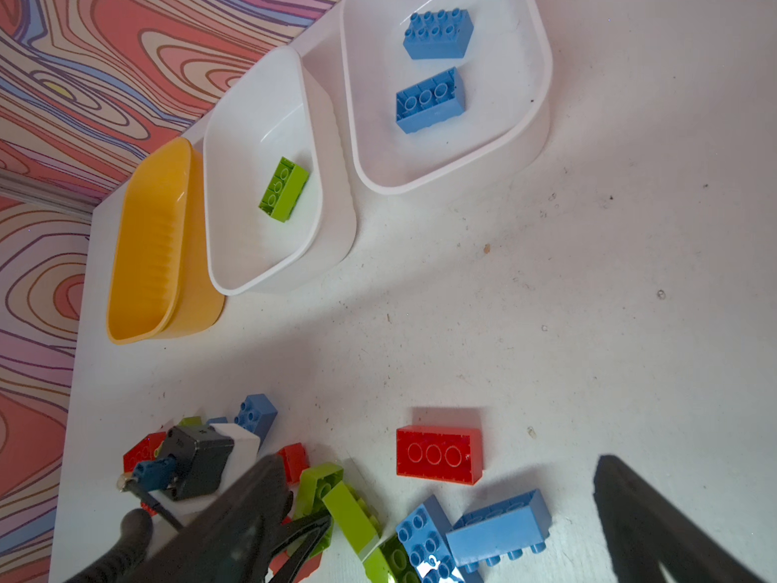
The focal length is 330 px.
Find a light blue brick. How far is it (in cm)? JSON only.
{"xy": [439, 32], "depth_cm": 31.8}
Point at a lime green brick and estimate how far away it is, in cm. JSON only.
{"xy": [349, 511], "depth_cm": 26.9}
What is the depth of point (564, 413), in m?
0.233
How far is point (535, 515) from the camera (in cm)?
20.5
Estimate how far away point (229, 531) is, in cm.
7.0
